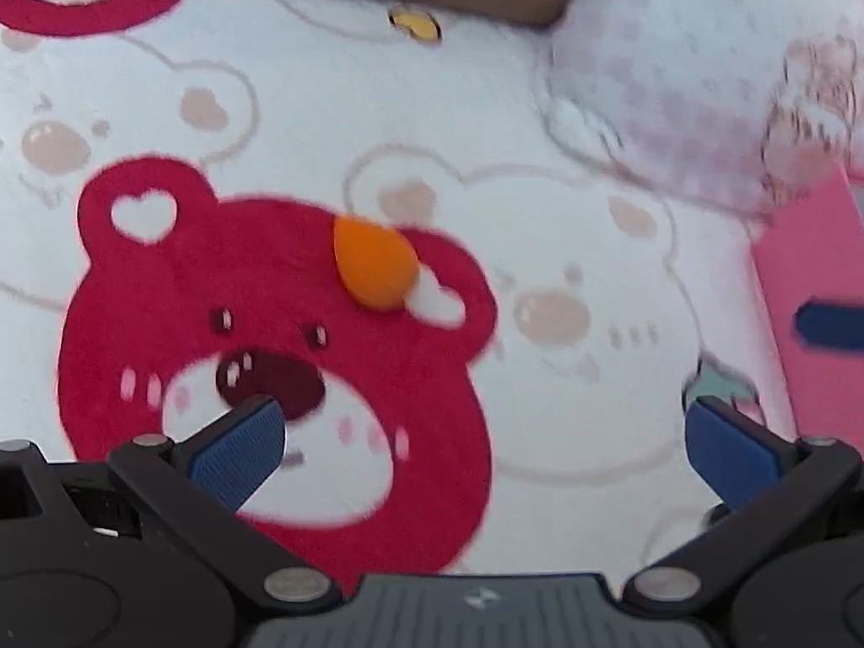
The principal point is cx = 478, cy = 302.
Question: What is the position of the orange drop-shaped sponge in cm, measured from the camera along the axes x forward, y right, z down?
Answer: (30.9, -5.3, 0.3)

